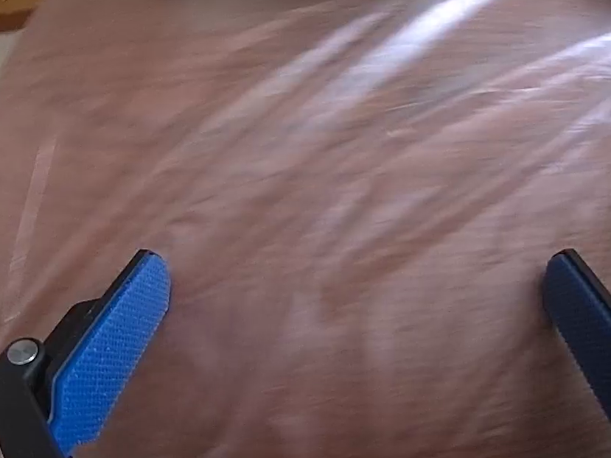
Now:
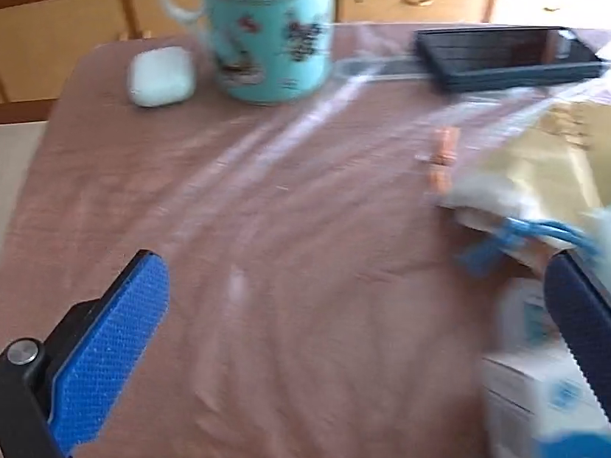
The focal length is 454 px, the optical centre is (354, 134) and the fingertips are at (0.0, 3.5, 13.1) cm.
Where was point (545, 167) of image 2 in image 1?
out of view
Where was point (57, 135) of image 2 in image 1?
[36, 37]
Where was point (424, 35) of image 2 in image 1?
out of view
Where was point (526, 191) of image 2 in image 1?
out of view
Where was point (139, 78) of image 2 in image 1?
out of view
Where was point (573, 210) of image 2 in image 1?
out of view
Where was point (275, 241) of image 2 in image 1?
[387, 233]
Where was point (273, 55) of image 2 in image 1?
out of view
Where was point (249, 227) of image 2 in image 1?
[342, 200]
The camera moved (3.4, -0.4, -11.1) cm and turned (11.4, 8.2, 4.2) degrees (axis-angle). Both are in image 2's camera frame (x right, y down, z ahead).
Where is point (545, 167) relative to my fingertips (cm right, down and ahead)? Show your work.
Match in image 1: out of view, so can't triangulate
Estimated depth ≈ 19.7 cm
Right of the camera ≈ 8.8 cm
Down from the camera ≈ 1.5 cm
Offset = (right, down, depth) - fingertips = (8.8, 1.5, 19.7) - (0.0, 3.5, 13.1) = (8.8, -2.0, 6.6) cm
Between the fingers? no
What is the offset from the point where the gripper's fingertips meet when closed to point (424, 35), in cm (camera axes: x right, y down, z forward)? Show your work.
Match in image 1: out of view, so can't triangulate
Estimated depth ≈ 34.2 cm
Right of the camera ≈ 5.4 cm
Down from the camera ≈ -7.6 cm
Offset = (right, down, depth) - fingertips = (5.4, -7.6, 34.2) - (0.0, 3.5, 13.1) = (5.4, -11.1, 21.1) cm
Between the fingers? no
